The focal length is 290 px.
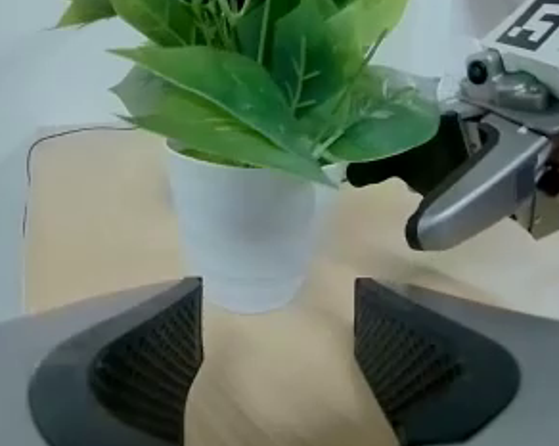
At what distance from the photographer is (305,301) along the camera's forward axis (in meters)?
0.19

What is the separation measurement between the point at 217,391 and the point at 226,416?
0.043ft

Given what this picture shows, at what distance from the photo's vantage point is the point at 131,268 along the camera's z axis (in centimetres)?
20.1

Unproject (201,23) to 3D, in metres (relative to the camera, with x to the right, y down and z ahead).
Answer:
(-0.034, -0.084, 0.101)

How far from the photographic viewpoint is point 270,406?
4.94 inches

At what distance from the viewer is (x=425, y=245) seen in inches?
5.14

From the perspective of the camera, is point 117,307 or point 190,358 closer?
point 117,307

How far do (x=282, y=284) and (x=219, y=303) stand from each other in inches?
1.58

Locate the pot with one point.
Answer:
(244,228)

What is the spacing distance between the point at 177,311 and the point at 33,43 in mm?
711

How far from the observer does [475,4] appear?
190.5cm

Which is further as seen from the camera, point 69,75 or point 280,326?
point 69,75

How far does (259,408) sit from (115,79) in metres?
0.72

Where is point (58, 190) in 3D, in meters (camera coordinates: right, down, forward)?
(-0.271, -0.027, 0.303)

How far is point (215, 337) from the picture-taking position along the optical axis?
0.516 feet

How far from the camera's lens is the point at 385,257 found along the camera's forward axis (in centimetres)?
24.2

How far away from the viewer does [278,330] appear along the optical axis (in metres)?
0.17

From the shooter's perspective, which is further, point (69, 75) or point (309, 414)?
point (69, 75)
